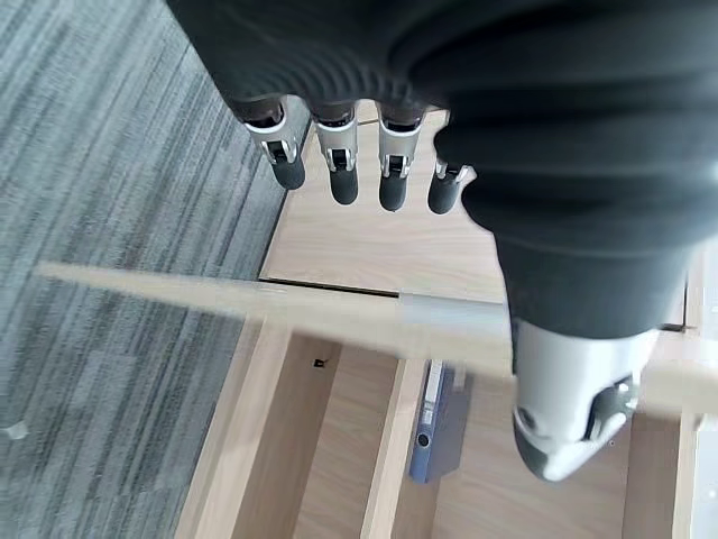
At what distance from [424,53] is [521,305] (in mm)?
51

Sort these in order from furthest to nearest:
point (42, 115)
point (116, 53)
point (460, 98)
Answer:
point (116, 53)
point (42, 115)
point (460, 98)

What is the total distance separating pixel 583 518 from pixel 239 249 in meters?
0.910

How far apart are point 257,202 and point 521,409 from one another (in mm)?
880

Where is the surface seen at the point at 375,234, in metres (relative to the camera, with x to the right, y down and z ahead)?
(0.018, -0.110, 0.708)

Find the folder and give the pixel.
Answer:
[431,431]

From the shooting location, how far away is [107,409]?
63.4 cm

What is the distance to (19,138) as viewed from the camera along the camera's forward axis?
1.646ft

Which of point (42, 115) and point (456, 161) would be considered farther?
point (42, 115)

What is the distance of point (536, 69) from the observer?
0.165 feet

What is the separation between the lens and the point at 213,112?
74.7 centimetres

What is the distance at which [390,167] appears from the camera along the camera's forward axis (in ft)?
0.535

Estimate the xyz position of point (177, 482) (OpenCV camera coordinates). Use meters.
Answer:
(-0.408, 0.419, 0.768)

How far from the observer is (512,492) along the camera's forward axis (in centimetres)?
75.5

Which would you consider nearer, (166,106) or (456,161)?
(456,161)

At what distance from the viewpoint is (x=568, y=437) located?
3.00 inches

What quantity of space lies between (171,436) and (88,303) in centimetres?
32.6

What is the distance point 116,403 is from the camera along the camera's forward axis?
2.122 feet
